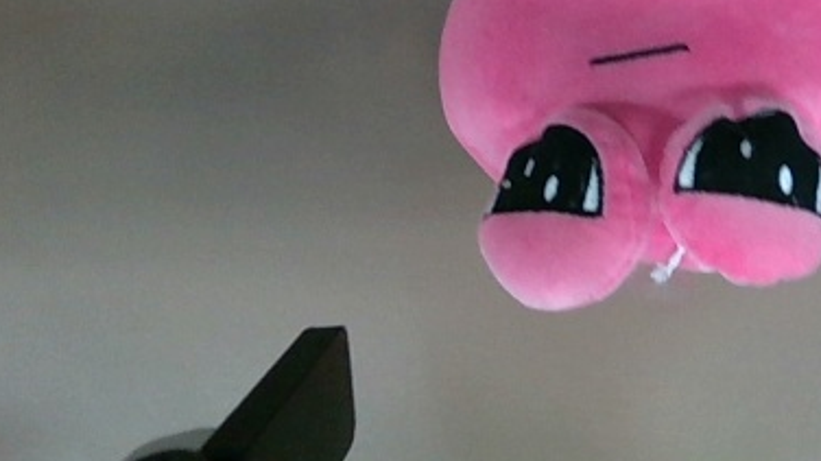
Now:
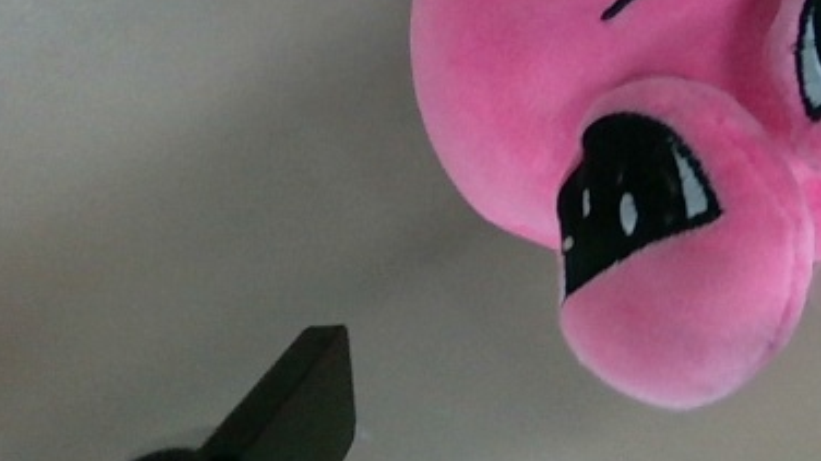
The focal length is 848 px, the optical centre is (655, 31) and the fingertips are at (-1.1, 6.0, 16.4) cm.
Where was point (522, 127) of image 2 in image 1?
[509, 95]
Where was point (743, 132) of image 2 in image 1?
[636, 177]
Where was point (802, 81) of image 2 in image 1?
[680, 168]
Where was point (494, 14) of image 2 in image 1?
[527, 21]
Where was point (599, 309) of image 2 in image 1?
[508, 231]
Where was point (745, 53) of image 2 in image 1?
[662, 130]
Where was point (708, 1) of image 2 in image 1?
[657, 87]
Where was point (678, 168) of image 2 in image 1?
[590, 178]
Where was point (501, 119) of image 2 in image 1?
[498, 83]
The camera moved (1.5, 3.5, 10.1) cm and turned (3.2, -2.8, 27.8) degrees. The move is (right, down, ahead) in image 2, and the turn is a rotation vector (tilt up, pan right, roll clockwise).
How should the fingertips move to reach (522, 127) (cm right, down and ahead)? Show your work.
Same point in image 1: (509, 95)
Lens distortion: small
Without the rotation = (509, 95) rotated by (-3.2, 2.8, -27.8) degrees = (607, 192)
Shift in x = 607 - 522 = 85 px
Pixels from centre = 607 - 655 = -48 px
Depth = (focal length * move right - pixels from centre * move ahead) / shift = (848 * 1.5 - (-48) * 10.1) / 85 = (1272 - (-484.8)) / 85 = 1756.8 / 85 = 20.7 cm
Right of the camera = (x - centre x) * depth / focal length = (522 - 655) * 20.7 / 848 = -3.2 cm
Down from the camera = (y - centre y) * depth / focal length = (127 - 31) * 20.7 / 848 = 2.3 cm
From the fingertips = (right, down, depth) - fingertips = (-3.2, 2.3, 20.7) - (-1.1, 6.0, 16.4) = (-2.1, -3.7, 4.3) cm
Is that point where the fingertips would close? no
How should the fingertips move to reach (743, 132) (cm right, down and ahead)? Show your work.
Same point in image 1: (636, 177)
Lens distortion: small
Without the rotation = (636, 177) rotated by (-3.2, 2.8, -27.8) degrees = (758, 207)
Shift in y = 207 - 132 = 75 px
Pixels from centre = 207 - 31 = 176 px
Depth = (focal length * move down - pixels from centre * move ahead) / shift = (848 * 3.5 - 176 * 10.1) / 75 = (2968 - 1777.6) / 75 = 1190.4 / 75 = 15.9 cm
Right of the camera = (x - centre x) * depth / focal length = (743 - 655) * 15.9 / 848 = 1.7 cm
Down from the camera = (y - centre y) * depth / focal length = (132 - 31) * 15.9 / 848 = 1.9 cm
From the fingertips = (right, down, depth) - fingertips = (1.7, 1.9, 15.9) - (-1.1, 6.0, 16.4) = (2.8, -4.1, -0.5) cm
Is that point where the fingertips would close? no
